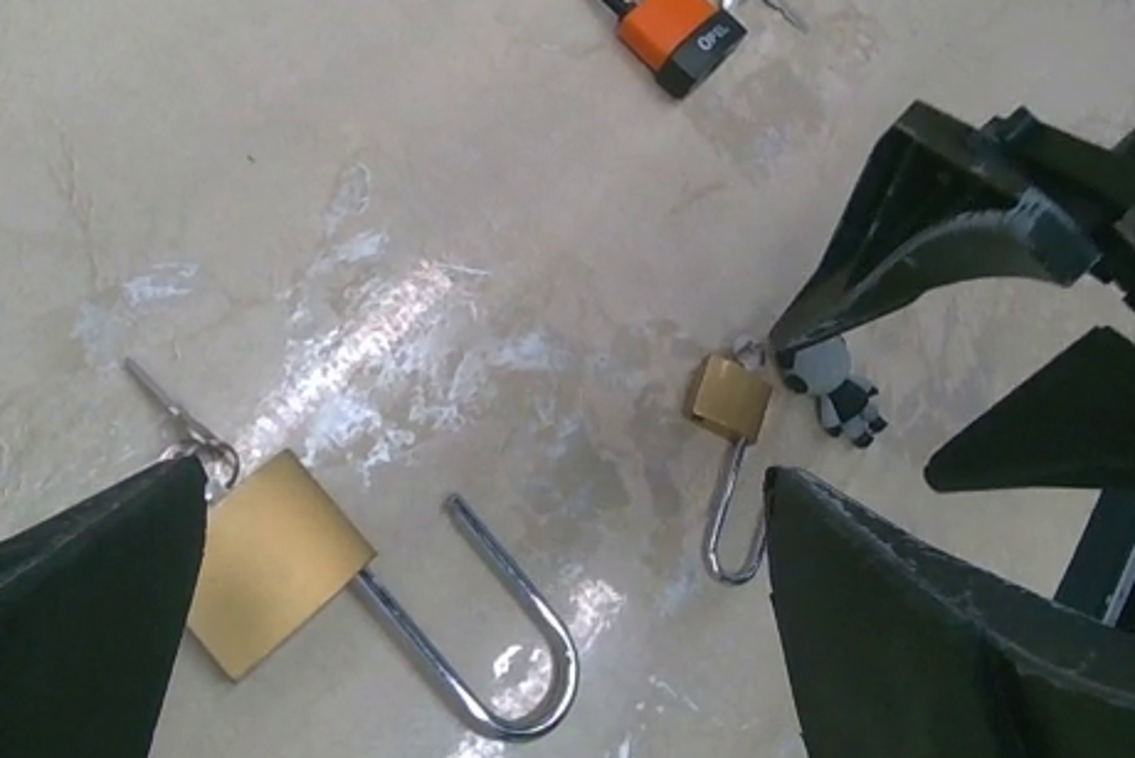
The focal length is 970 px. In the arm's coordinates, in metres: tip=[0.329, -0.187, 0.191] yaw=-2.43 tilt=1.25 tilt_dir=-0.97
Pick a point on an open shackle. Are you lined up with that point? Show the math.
Open shackle: at (566, 660)
Where the gripper would land, going straight down: (331, 601)
Gap right in the image ≈ 0.082 m
Gap up in the image ≈ -0.014 m
Image right, in the arm's axes = (cos(yaw), sin(yaw)) = (cos(-2.43), sin(-2.43)) = (-0.757, -0.653)
Image up, in the arm's axes = (-sin(yaw), cos(yaw)) = (0.653, -0.757)
Move = gap right · image right + gap up · image up = 0.082 · (-0.757, -0.653) + (-0.014) · (0.653, -0.757) = (-0.071, -0.043) m
New position = tip + move = (0.329, -0.187) + (-0.071, -0.043) = (0.258, -0.230) m
Distance to move = √((-0.071)² + (-0.043)²) = 0.083 m
Lined up (within 0.02 m)? 0.083 ≥ 0.02, so no
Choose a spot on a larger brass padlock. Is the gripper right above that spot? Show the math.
Larger brass padlock: at (277, 564)
Where the gripper would land, going straight down: (331, 601)
Gap right in the image ≈ -0.017 m
Gap up in the image ≈ 0.011 m
Image right, in the arm's axes = (cos(yaw), sin(yaw)) = (cos(-2.43), sin(-2.43)) = (-0.757, -0.653)
Image up, in the arm's axes = (-sin(yaw), cos(yaw)) = (0.653, -0.757)
Move = gap right · image right + gap up · image up = -0.017 · (-0.757, -0.653) + 0.011 · (0.653, -0.757) = (0.020, 0.003) m
New position = tip + move = (0.329, -0.187) + (0.020, 0.003) = (0.349, -0.184) m
Distance to move = √(0.020² + 0.003²) = 0.02022 m
Lined up (within 0.02 m)? 0.02022 ≥ 0.02, so no
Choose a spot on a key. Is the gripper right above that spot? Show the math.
Key: at (169, 408)
Where the gripper would land, going straight down: (331, 601)
Gap right in the image ≈ -0.055 m
Gap up in the image ≈ 0.059 m
Image right, in the arm's axes = (cos(yaw), sin(yaw)) = (cos(-2.43), sin(-2.43)) = (-0.757, -0.653)
Image up, in the arm's axes = (-sin(yaw), cos(yaw)) = (0.653, -0.757)
Move = gap right · image right + gap up · image up = -0.055 · (-0.757, -0.653) + 0.059 · (0.653, -0.757) = (0.080, -0.009) m
New position = tip + move = (0.329, -0.187) + (0.080, -0.009) = (0.409, -0.196) m
Distance to move = √(0.080² + (-0.009)²) = 0.081 m
Lined up (within 0.02 m)? 0.081 ≥ 0.02, so no
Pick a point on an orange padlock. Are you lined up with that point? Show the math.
Orange padlock: at (679, 25)
Where the gripper would land, going straight down: (331, 601)
Gap right in the image ≈ 0.128 m
Gap up in the image ≈ 0.243 m
Image right, in the arm's axes = (cos(yaw), sin(yaw)) = (cos(-2.43), sin(-2.43)) = (-0.757, -0.653)
Image up, in the arm's axes = (-sin(yaw), cos(yaw)) = (0.653, -0.757)
Move = gap right · image right + gap up · image up = 0.128 · (-0.757, -0.653) + 0.243 · (0.653, -0.757) = (0.062, -0.268) m
New position = tip + move = (0.329, -0.187) + (0.062, -0.268) = (0.391, -0.455) m
Distance to move = √(0.062² + (-0.268)²) = 0.275 m
Lined up (within 0.02 m)? 0.275 ≥ 0.02, so no
